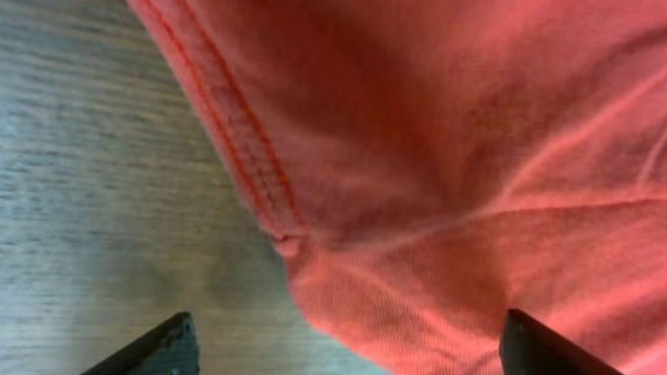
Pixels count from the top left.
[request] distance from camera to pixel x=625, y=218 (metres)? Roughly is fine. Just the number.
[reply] 0.10
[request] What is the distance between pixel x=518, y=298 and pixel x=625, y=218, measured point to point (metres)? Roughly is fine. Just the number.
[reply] 0.04
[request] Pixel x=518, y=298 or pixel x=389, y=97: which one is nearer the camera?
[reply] pixel x=389, y=97
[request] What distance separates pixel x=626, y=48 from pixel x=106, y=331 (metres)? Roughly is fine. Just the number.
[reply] 0.14
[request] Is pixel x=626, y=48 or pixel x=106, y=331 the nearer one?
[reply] pixel x=626, y=48
